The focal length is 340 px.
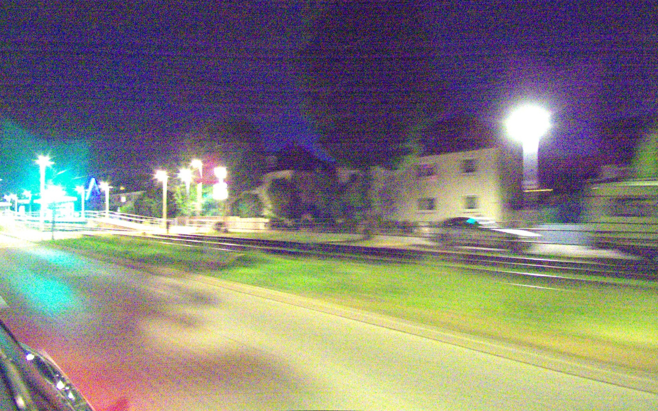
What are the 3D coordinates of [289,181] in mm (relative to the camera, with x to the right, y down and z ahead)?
(-3438, -2264, 34261)

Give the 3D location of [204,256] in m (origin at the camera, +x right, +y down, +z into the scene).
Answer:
(-3.61, 1.52, 10.36)

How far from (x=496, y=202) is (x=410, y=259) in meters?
18.0

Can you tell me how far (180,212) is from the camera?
43.3 metres

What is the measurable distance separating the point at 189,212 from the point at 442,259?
37.6 meters

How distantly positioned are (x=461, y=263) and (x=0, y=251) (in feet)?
57.2

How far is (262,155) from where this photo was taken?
39.3 m

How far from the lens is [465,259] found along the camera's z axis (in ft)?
33.9

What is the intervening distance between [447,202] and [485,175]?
11.8 feet

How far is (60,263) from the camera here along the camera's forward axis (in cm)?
1022

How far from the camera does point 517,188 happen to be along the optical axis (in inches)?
1272

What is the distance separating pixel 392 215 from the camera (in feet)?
104

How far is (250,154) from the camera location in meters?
35.0

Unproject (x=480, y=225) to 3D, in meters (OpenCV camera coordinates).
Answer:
(5.90, 0.77, 12.83)

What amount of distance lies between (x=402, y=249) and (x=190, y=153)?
26773mm

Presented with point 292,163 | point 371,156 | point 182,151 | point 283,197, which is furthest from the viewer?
point 292,163

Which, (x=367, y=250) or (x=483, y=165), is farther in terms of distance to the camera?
(x=483, y=165)

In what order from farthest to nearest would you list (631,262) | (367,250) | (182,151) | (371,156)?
(182,151) > (371,156) > (367,250) > (631,262)

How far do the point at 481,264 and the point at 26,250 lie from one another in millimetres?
17562

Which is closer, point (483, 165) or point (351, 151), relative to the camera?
point (351, 151)

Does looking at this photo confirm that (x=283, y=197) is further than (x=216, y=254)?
Yes

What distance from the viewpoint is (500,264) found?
9.48 meters

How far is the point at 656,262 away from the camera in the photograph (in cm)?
994
